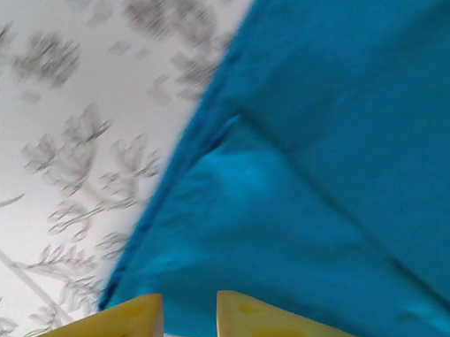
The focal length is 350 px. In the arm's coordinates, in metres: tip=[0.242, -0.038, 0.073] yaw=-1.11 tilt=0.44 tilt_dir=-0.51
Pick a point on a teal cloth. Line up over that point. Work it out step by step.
Teal cloth: at (308, 196)
Where the gripper would land: (137, 234)
Error right in the picture ≈ 0.090 m
Error up in the picture ≈ 0.008 m
Picture right, in the arm's axes = (cos(yaw), sin(yaw)) = (cos(-1.11), sin(-1.11)) = (0.445, -0.896)
Picture up, in the arm's axes = (-sin(yaw), cos(yaw)) = (0.896, 0.445)
Move = error right · picture right + error up · picture up = 0.090 · (0.445, -0.896) + 0.008 · (0.896, 0.445) = (0.047, -0.077) m
Target = tip + move = (0.242, -0.038) + (0.047, -0.077) = (0.289, -0.115) m
Length of the move = √(0.047² + (-0.077)²) = 0.090 m
Lined up before moving (within 0.02 m)? 0.090 ≥ 0.02, so no
